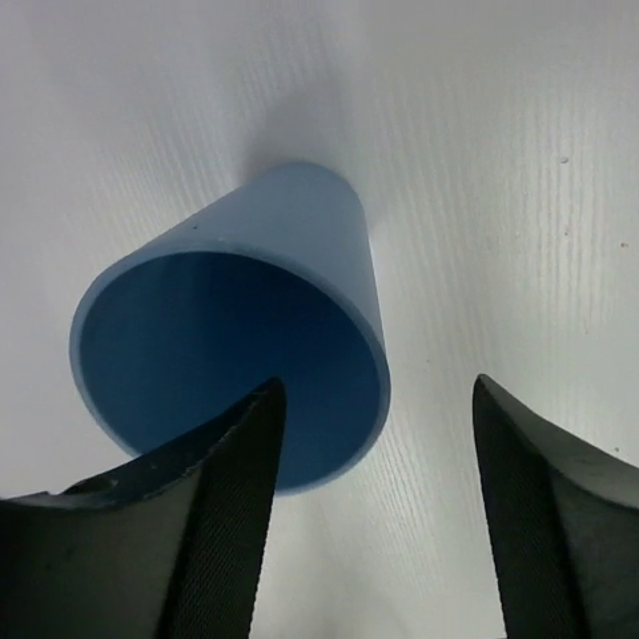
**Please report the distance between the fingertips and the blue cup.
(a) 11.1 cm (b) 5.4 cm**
a

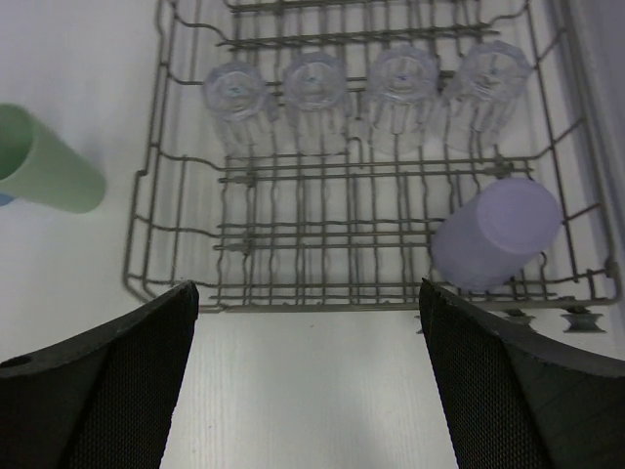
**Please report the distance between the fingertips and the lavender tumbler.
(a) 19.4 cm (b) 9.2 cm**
a

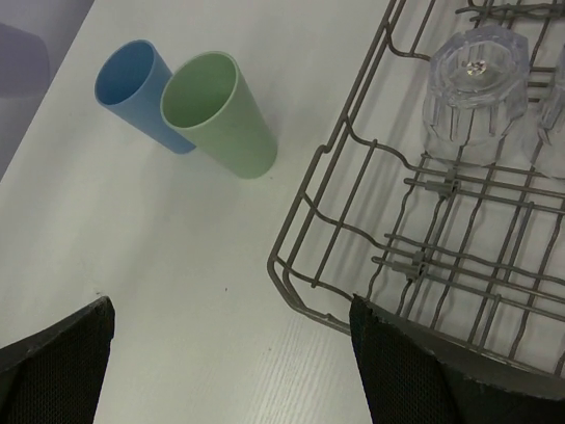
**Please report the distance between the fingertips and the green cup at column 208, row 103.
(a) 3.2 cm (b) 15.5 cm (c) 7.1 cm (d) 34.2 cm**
d

